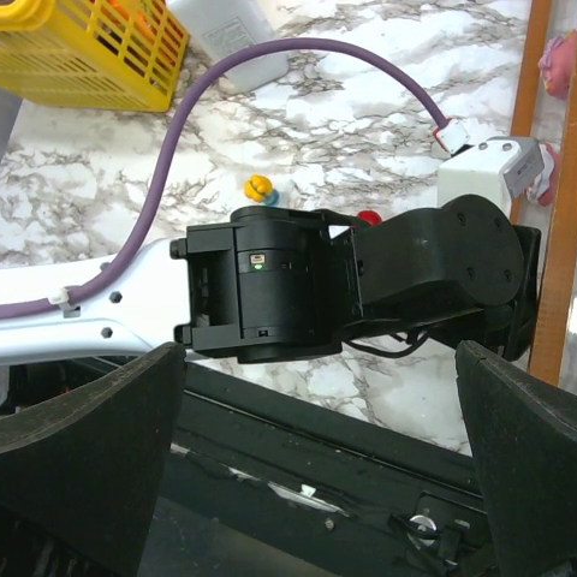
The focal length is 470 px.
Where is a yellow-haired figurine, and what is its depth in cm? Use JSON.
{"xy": [257, 186], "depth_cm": 54.0}
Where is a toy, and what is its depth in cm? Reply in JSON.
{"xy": [557, 63], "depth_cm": 43.9}
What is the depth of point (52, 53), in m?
0.520
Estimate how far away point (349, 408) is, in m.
0.516
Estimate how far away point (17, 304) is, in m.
0.231
